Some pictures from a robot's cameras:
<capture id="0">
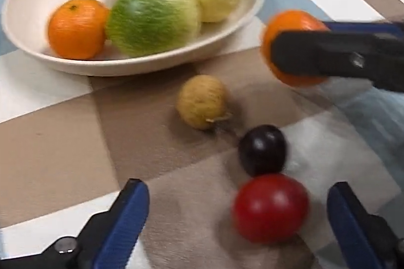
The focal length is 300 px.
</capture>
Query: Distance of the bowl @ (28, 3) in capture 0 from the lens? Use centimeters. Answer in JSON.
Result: {"answer_cm": 23.5}
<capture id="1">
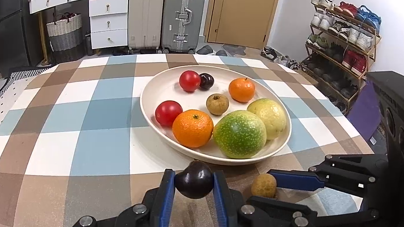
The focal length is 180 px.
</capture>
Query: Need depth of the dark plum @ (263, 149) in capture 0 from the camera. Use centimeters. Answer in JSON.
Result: {"answer_cm": 16.0}
